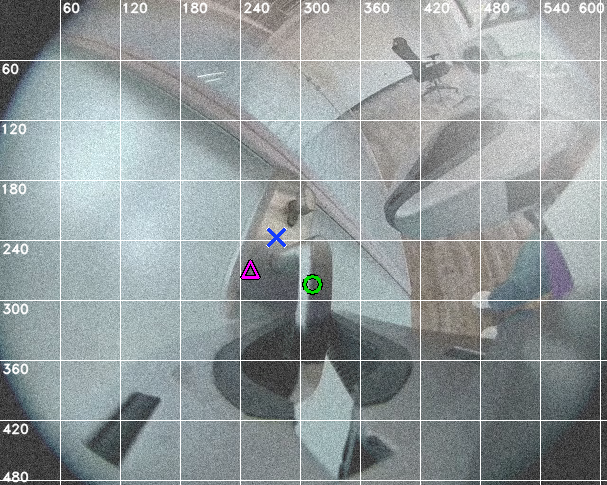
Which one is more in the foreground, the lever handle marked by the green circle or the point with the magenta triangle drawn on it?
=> the lever handle marked by the green circle
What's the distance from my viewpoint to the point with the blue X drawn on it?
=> 5.9 inches
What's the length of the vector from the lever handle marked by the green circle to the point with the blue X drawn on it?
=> 2.8 inches
